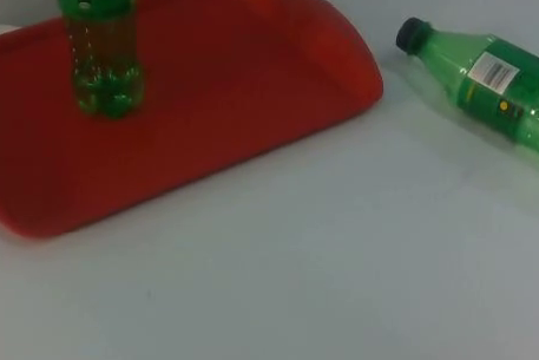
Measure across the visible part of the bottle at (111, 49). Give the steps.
Physical size ≈ 5.0 cm
Edges: (72, 53), (135, 47)
Size in pixels = √((135 − 72)² + (53 − 47)²) = 63 px
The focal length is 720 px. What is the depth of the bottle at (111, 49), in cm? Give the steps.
Depth = focal length × physical size / size in pixels = 720 × 5.0 / 63 = 57.1 cm
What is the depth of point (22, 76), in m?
0.649
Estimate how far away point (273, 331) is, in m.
0.477
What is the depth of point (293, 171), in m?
0.578
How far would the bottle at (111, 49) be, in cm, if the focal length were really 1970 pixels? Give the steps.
Depth = focal length × physical size / size in pixels = 1970 × 5.0 / 63 = 156.3 cm
